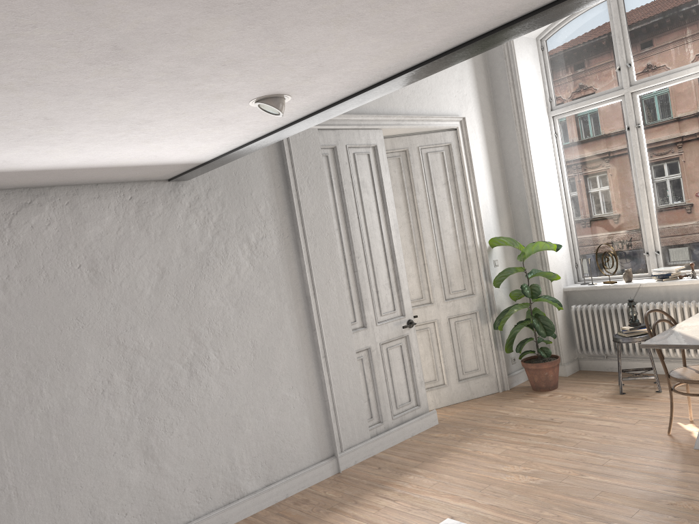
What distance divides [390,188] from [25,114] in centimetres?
379

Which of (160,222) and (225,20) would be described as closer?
(225,20)

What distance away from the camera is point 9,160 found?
9.31 ft

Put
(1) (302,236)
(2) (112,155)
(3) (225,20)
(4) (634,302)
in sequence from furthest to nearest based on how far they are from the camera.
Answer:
(4) (634,302), (1) (302,236), (2) (112,155), (3) (225,20)

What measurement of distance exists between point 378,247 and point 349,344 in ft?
3.12

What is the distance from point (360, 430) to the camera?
5128mm

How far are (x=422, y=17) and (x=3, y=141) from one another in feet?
5.83

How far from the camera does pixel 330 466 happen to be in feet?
16.0

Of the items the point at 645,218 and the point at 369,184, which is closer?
the point at 369,184

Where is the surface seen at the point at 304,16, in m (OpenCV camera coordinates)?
(-0.13, -0.71, 1.71)

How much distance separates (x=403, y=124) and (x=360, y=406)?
2.65m

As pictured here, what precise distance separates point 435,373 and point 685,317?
7.92ft

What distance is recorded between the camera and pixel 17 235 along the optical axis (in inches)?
140

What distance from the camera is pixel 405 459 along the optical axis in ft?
16.2

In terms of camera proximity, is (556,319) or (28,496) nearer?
(28,496)

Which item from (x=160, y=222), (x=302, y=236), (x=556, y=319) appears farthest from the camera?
(x=556, y=319)

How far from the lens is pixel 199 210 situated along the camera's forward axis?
433 cm

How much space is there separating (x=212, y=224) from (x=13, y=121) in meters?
2.19

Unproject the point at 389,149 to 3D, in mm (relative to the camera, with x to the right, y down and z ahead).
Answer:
(401, -1181, 6084)

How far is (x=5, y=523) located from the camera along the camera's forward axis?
3404 millimetres

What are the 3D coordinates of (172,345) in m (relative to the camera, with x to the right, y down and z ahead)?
(-1.21, 0.53, 4.12)

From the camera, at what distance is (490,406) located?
235 inches

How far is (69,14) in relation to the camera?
57.2 inches
